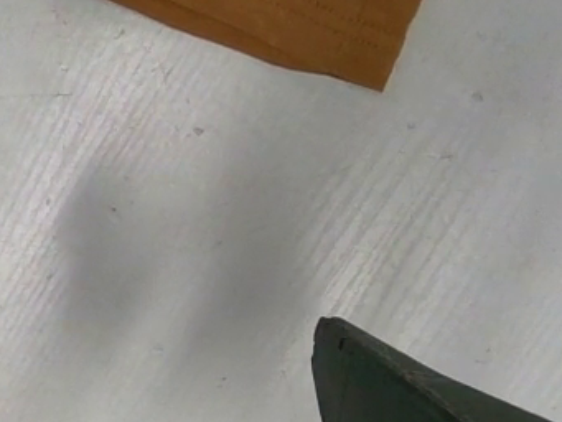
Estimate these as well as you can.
depth of the point at <312, 32>
[millimetres] Number only. 223
In this picture, how far from the camera is the point at <78, 211>? [millimetres] Number only. 226
Check whether the distance from the camera to the point at <295, 226> exceeds 470mm. Yes or no? no
